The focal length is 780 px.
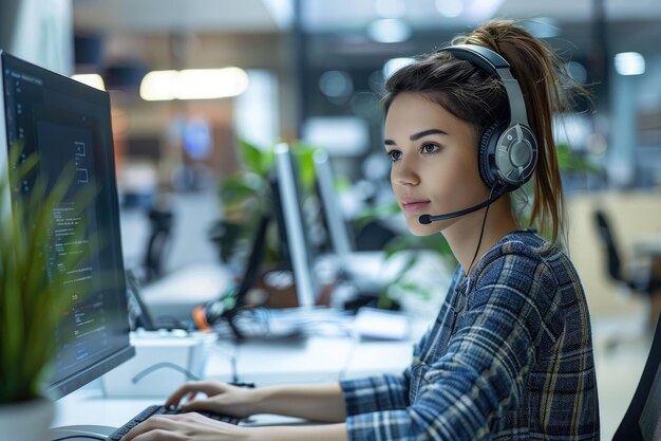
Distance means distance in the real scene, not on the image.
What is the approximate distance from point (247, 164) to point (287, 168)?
64cm

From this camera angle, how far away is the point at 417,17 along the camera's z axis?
22.9 feet

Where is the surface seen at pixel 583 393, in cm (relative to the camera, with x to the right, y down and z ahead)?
(32, 22, 100)

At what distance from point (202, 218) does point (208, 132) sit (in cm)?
222

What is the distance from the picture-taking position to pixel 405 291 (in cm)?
248

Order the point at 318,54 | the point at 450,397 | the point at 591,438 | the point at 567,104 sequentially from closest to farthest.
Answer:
1. the point at 450,397
2. the point at 591,438
3. the point at 567,104
4. the point at 318,54

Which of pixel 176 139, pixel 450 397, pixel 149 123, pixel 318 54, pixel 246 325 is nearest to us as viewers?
pixel 450 397

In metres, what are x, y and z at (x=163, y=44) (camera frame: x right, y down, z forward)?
(-2.00, -2.09, 9.32)

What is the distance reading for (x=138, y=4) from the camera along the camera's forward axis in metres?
6.55

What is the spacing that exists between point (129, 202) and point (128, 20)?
1735 millimetres

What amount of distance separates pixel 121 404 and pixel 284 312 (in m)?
0.98

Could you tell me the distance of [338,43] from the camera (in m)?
7.04

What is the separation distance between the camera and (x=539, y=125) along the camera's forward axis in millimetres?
1143

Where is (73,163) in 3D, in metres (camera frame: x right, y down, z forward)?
(-0.35, -0.08, 1.07)

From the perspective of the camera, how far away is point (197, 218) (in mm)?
7289

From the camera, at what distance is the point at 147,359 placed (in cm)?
144

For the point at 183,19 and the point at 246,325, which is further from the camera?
the point at 183,19

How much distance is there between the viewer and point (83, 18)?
708 cm

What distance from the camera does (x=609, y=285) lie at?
648 cm

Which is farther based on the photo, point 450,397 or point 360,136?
point 360,136

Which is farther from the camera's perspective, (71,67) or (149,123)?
(149,123)

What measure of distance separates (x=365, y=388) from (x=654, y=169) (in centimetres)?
607

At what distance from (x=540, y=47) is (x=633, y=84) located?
6.58 meters
